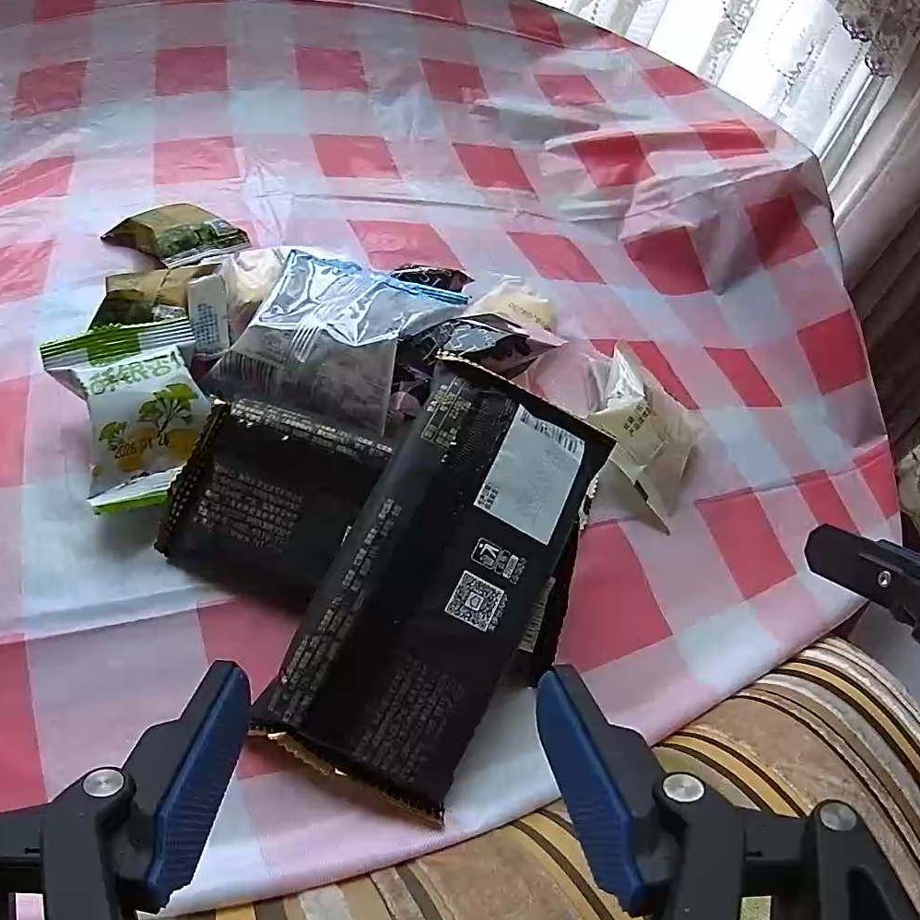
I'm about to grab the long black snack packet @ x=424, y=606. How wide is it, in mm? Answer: I'd say 57 millimetres.
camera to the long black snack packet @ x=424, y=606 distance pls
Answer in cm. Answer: 15 centimetres.
